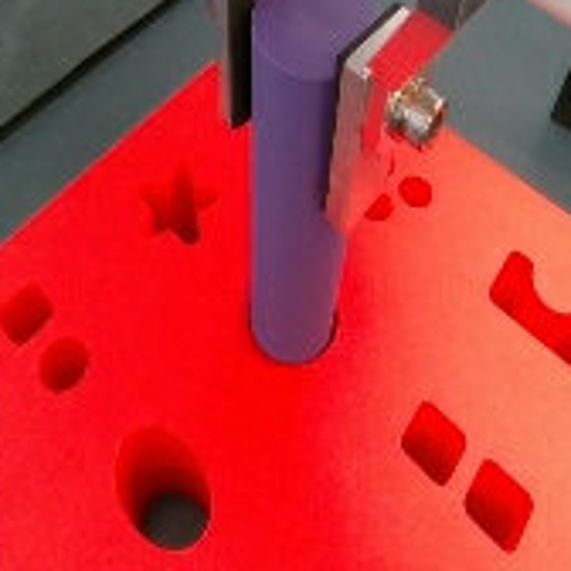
Operator: distance from the spot at (45, 66) to the spot at (559, 426) in millimetres?
Robot: 310 mm
Operator: Find the depth of the spot at (45, 66). Give it in millimetres.
Robot: 320 mm
Operator: Find the depth of the spot at (175, 22). Give it in millimetres.
Robot: 367 mm
Operator: How far is the spot at (314, 412) away from the spot at (103, 90) in millimetres?
Robot: 230 mm
Operator: closer one? the spot at (188, 42) / the spot at (263, 457)
Robot: The spot at (263, 457)
Operator: Which one's further back, the spot at (103, 90) or the spot at (314, 412)?
Robot: The spot at (103, 90)
